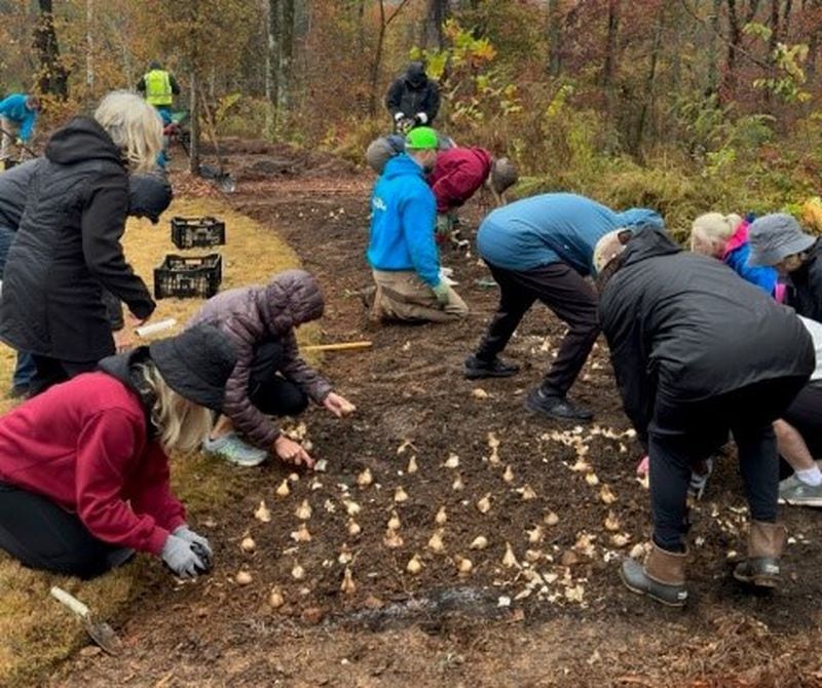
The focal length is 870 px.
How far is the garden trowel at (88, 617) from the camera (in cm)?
371.3
